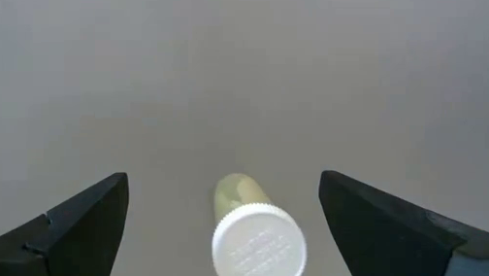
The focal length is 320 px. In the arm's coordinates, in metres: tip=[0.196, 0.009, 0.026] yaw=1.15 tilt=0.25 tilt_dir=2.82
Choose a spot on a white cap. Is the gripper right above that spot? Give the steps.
White cap: pixel (258, 239)
Where the gripper would land: (230, 189)
Error right in the picture ≈ 0.006 m
Error up in the picture ≈ -0.006 m
Picture right, in the arm's axes = (cos(yaw), sin(yaw)) = (cos(1.15), sin(1.15)) = (0.408, 0.913)
Picture up, in the arm's axes = (-sin(yaw), cos(yaw)) = (-0.913, 0.408)
Move = error right · picture right + error up · picture up = 0.006 · (0.408, 0.913) + (-0.006) · (-0.913, 0.408) = (0.008, 0.003) m
New position = tip + move = (0.196, 0.009) + (0.008, 0.003) = (0.204, 0.012) m
Length of the move = √(0.008² + 0.003²) = 0.009 m
Lined up (within 0.02 m)? 0.009 < 0.02, so yes
